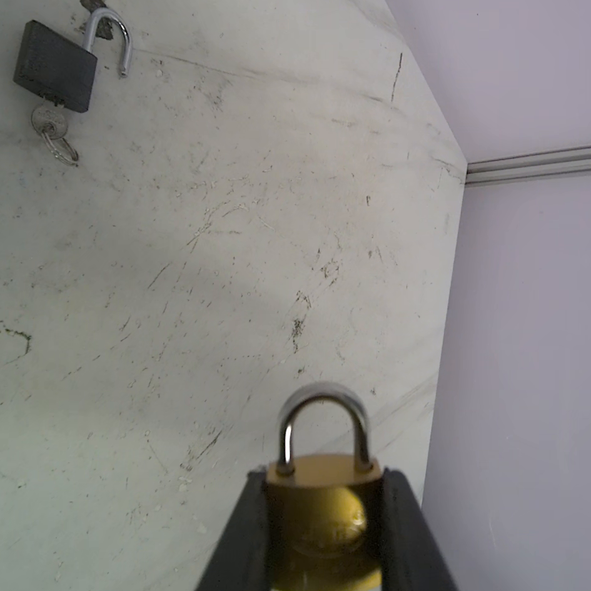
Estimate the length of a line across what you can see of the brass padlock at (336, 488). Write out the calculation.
Actual span ~ 2.4 cm
Opposite edges: (265, 488), (381, 489)
Span in the image = sqrt((381 - 265)**2 + (489 - 488)**2) = 116 px
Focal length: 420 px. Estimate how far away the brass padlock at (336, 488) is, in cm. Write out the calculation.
Distance = focal length * actual span / span in the image = 420 * 2.4 / 116 = 8.7 cm
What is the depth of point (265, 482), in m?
0.09
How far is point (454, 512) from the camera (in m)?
0.64
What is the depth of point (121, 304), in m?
0.24
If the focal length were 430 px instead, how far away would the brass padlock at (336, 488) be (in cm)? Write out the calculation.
Distance = focal length * actual span / span in the image = 430 * 2.4 / 116 = 8.9 cm
